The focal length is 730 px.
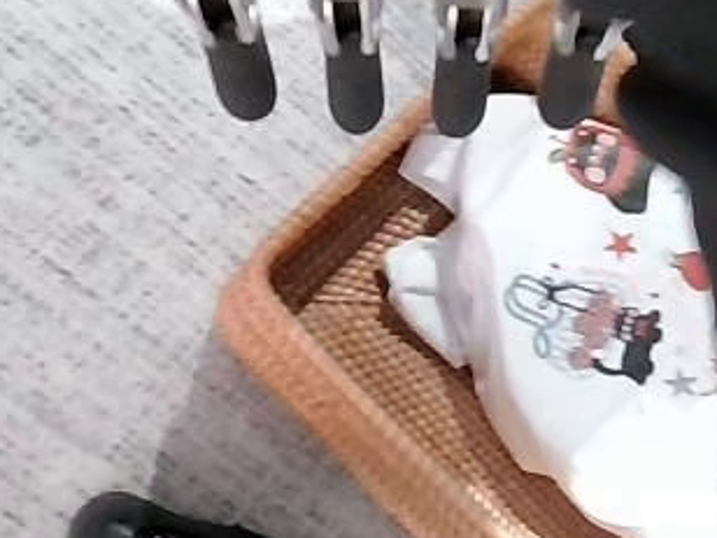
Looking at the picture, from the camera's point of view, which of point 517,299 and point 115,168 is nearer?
point 517,299

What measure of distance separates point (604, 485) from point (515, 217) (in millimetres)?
174

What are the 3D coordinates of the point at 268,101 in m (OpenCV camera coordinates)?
(-0.020, -0.038, 0.172)

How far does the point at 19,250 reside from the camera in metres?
0.577

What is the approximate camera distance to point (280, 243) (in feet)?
1.417

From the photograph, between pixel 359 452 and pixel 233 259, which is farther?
pixel 233 259

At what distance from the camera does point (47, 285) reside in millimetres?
574

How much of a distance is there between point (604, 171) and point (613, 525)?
222 mm

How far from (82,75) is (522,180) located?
0.377 metres

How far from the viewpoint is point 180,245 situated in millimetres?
604

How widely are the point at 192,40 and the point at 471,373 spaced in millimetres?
382

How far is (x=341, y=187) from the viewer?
471 millimetres

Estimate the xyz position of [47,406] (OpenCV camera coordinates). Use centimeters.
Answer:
(-22.7, 10.3, 54.9)

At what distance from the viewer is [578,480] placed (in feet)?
1.324

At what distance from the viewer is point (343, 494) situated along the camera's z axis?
0.575 meters

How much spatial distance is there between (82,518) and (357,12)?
0.470 meters

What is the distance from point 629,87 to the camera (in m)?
0.072

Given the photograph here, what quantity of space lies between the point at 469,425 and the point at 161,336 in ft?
0.841

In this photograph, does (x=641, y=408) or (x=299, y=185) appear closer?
(x=641, y=408)

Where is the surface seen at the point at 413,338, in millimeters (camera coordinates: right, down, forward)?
(37, 48, 488)

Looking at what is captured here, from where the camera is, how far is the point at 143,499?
0.532 metres
